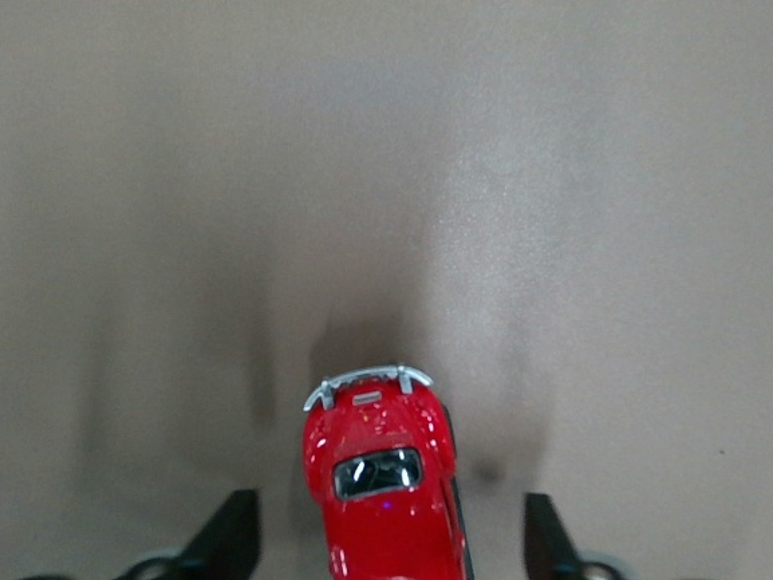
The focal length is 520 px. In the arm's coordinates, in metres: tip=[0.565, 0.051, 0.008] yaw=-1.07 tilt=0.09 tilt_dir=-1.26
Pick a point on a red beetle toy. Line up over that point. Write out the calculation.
Red beetle toy: at (393, 516)
Spot straight below the gripper: (396, 512)
Gap right in the picture ≈ -0.001 m
Gap up in the picture ≈ 0.012 m
Picture right, in the arm's axes = (cos(yaw), sin(yaw)) = (cos(-1.07), sin(-1.07)) = (0.480, -0.877)
Picture up, in the arm's axes = (-sin(yaw), cos(yaw)) = (0.877, 0.480)
Move = gap right × picture right + gap up × picture up = -0.001 × (0.480, -0.877) + 0.012 × (0.877, 0.480) = (0.010, 0.007) m
New position = tip + move = (0.565, 0.051) + (0.010, 0.007) = (0.575, 0.058) m
Length of the move = √(0.010² + 0.007²) = 0.012 m
Lined up to begin with (within 0.02 m)? 0.012 < 0.02, so yes
